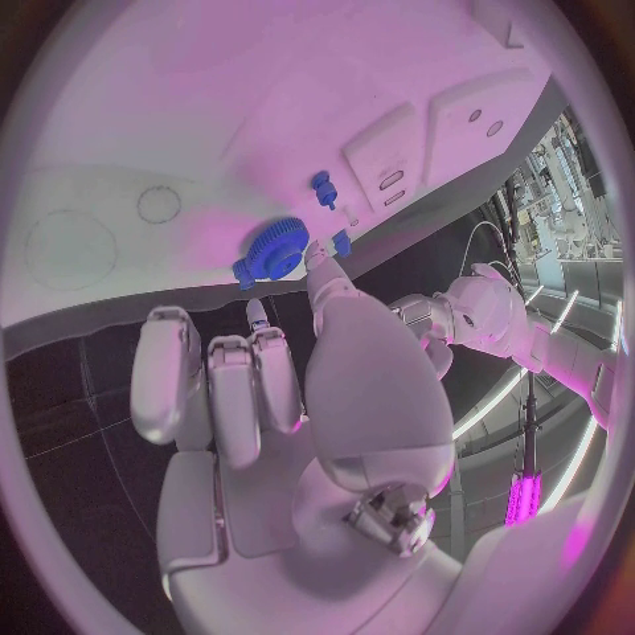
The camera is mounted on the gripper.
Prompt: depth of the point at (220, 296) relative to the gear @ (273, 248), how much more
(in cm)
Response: 8.1 cm

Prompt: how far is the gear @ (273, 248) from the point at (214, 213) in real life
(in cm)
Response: 5.6 cm

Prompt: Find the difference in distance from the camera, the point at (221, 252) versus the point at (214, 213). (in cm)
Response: 4.1 cm

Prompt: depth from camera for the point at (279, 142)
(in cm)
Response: 7.3 cm

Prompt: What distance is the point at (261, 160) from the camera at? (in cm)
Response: 7.8 cm

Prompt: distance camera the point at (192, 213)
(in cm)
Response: 8.4 cm

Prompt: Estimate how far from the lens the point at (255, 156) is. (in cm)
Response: 7.5 cm

